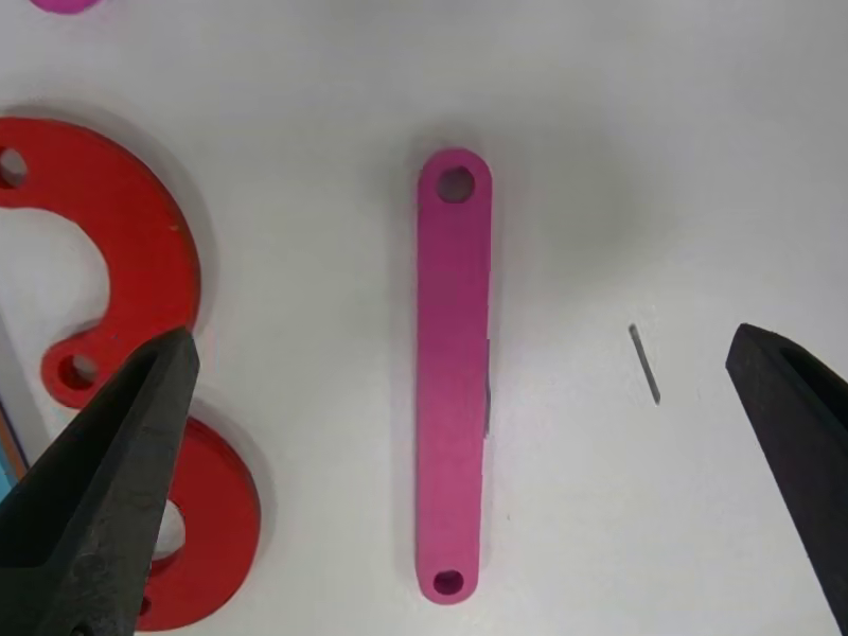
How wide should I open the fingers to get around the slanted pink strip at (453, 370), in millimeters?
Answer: Approx. 19 millimeters.
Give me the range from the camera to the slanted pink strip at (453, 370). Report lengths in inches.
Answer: Approx. 6.9 inches.
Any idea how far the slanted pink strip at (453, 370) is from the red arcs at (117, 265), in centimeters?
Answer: Approx. 8.5 centimeters.
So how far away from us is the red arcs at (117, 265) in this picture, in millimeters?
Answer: Approx. 162 millimeters.
